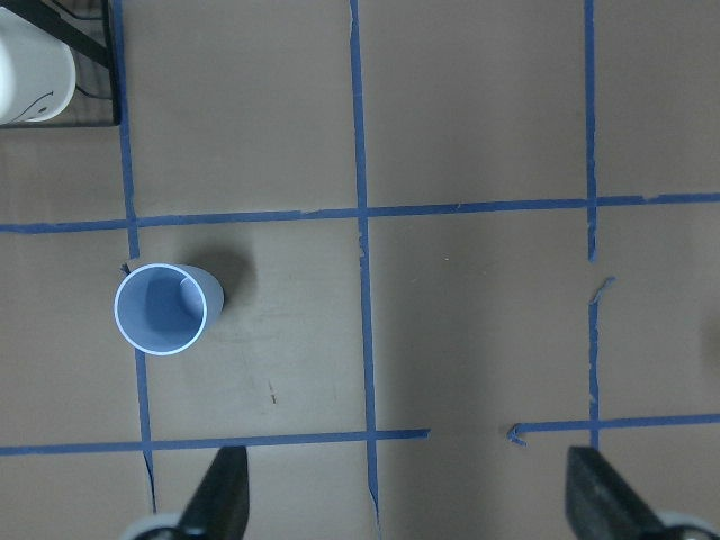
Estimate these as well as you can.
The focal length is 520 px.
Estimate depth: pixel (356, 421).
A) 0.136 m
B) 0.068 m
C) 0.553 m
D) 0.275 m
C)
How far from pixel (518, 46) is pixel (356, 421)?
A) 0.224 m
B) 0.422 m
B)
I'm wondering how far pixel (226, 156) is from pixel (333, 73).
A) 0.138 m
B) 0.079 m
A)
How far is pixel (45, 226) away from pixel (30, 401)?
A) 0.033 m
B) 0.104 m
C) 0.059 m
D) 0.185 m
D)
